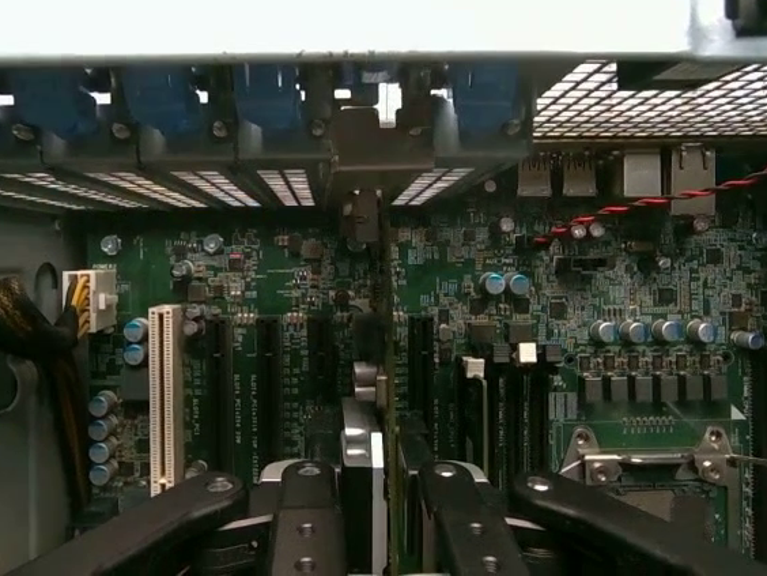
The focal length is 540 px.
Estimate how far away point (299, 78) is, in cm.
10.7
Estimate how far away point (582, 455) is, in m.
0.219
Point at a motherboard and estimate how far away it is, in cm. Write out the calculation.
Position in the image: (584, 352)
Edge pixels: (95, 334), (750, 379)
Size in the image = sqrt((750 - 95)^2 + (379 - 334)^2) = 657 px
Actual size: about 27.3 cm
Distance = focal length * actual size / size in the image = 540 * 27.3 / 657 = 22.4 cm
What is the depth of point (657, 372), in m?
0.220
